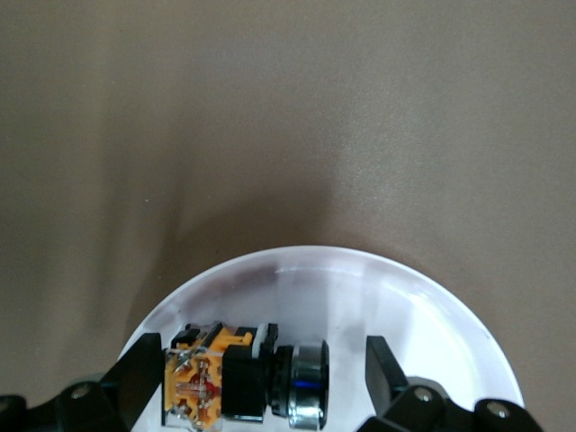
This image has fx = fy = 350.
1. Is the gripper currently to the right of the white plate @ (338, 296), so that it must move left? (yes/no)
No.
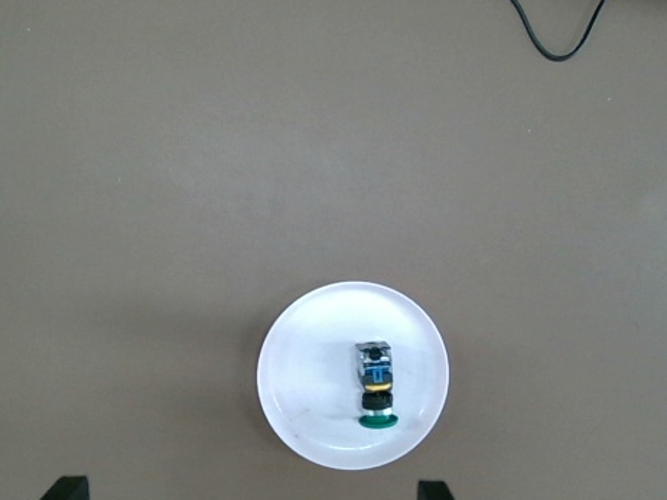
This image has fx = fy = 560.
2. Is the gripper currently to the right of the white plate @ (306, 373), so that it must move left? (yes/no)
No.
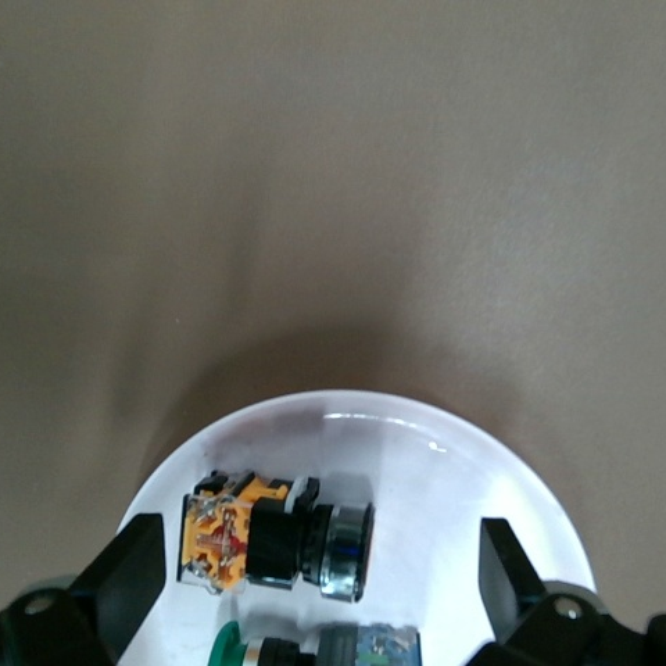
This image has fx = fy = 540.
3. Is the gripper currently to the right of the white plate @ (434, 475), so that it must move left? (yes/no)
No.
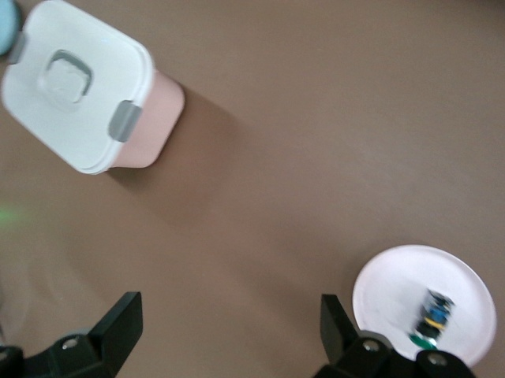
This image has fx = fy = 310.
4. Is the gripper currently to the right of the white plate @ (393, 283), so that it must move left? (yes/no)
No.
